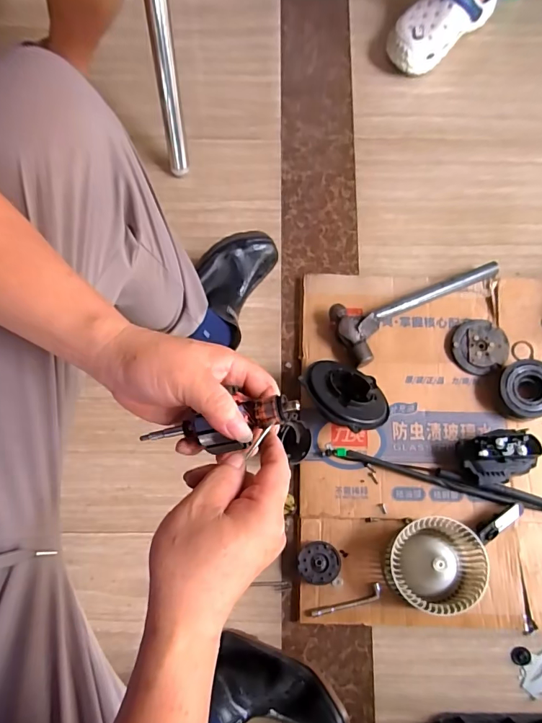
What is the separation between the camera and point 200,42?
114.3cm

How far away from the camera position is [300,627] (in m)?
0.617

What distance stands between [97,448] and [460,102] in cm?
105.0

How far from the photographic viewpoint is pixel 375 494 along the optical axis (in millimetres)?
688

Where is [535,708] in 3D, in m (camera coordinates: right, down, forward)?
(0.420, 0.546, 0.549)

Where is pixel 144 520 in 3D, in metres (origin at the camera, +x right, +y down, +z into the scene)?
(-0.220, 0.284, 0.689)

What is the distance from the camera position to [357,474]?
27.78 inches

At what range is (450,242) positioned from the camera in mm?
919

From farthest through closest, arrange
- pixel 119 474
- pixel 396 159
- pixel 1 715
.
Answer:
1. pixel 396 159
2. pixel 119 474
3. pixel 1 715

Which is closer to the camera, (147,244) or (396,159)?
(147,244)

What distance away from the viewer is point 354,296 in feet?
2.795

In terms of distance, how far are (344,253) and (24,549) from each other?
2.510ft

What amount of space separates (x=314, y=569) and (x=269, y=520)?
0.469 m

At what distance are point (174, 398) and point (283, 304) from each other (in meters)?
0.593

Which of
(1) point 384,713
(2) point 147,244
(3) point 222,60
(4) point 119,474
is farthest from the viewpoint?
(3) point 222,60

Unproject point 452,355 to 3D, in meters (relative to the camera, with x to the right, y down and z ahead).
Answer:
(0.334, 0.007, 0.796)

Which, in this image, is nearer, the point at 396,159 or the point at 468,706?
the point at 468,706

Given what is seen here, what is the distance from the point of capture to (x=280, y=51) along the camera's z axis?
1156 mm

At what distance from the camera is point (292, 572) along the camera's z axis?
25.76 inches

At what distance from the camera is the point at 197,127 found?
1.043 m

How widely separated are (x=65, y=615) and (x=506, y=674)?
0.675m

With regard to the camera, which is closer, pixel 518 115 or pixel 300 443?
pixel 300 443

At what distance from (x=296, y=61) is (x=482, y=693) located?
4.324 feet
